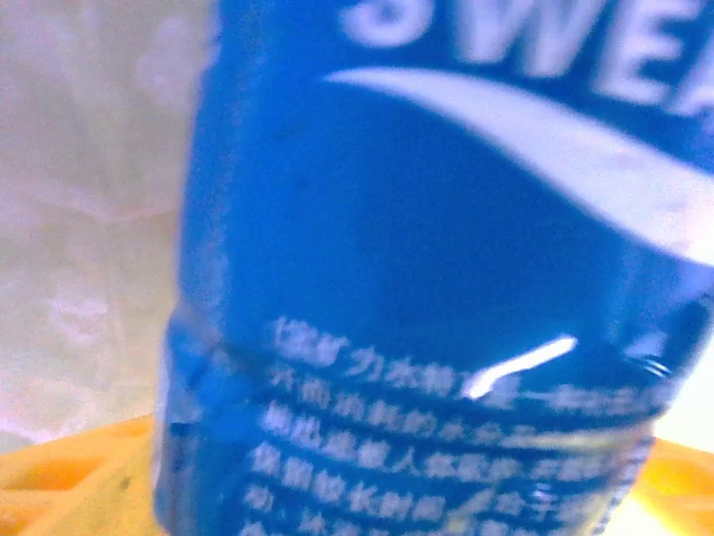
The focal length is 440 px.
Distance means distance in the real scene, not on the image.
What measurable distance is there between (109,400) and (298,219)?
0.194ft

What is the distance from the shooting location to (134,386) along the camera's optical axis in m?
0.09

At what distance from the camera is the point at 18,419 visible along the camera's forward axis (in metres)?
0.09

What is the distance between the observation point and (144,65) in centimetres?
7.5

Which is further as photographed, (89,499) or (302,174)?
(302,174)

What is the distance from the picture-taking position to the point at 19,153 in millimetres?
77

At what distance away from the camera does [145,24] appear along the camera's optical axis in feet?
0.24

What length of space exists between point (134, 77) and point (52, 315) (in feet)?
0.16

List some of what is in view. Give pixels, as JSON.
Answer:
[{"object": "blue label", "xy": [424, 279]}]

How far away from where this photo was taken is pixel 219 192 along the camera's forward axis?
8.4 centimetres

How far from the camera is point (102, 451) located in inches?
2.84

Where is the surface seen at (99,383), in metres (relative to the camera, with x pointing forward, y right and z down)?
(0.093, -0.055, 0.025)

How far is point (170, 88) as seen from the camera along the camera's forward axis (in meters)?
0.08

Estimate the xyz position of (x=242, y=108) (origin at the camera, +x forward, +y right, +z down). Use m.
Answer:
(0.081, -0.021, -0.029)

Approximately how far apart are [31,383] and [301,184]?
7.1 centimetres

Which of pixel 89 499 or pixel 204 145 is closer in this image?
pixel 89 499
